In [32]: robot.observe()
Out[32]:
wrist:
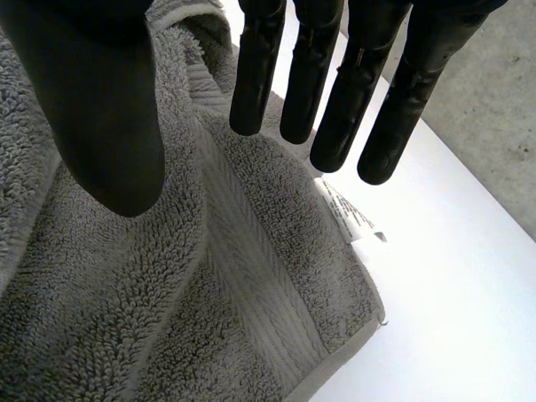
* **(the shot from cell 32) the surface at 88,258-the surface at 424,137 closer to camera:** the surface at 88,258
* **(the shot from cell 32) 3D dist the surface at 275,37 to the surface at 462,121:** 548 mm
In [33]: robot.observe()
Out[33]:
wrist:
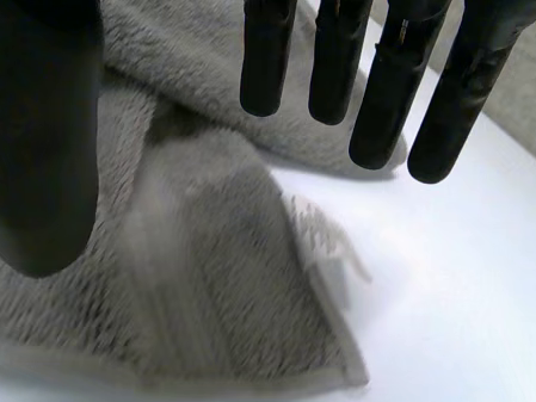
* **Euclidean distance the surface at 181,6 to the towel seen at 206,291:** 146 mm
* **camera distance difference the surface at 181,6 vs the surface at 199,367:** 73 mm
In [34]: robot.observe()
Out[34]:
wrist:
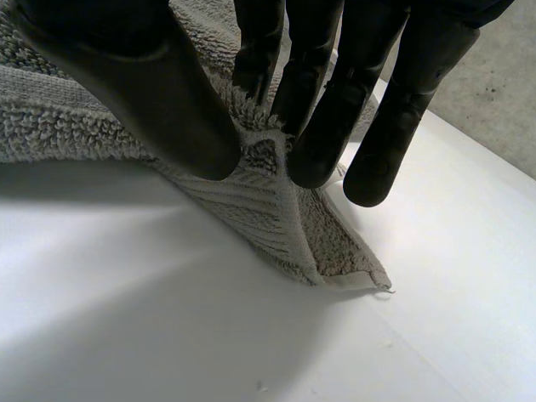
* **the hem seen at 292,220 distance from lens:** 131 mm
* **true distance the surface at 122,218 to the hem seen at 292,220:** 66 mm
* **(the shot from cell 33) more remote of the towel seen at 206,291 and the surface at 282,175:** the surface at 282,175
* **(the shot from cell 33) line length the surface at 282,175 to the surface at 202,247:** 94 mm
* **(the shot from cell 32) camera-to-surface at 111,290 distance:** 141 mm
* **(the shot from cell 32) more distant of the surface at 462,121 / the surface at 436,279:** the surface at 462,121
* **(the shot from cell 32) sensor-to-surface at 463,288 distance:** 316 mm
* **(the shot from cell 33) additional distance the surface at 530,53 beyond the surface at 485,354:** 349 mm
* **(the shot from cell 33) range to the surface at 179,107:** 252 mm
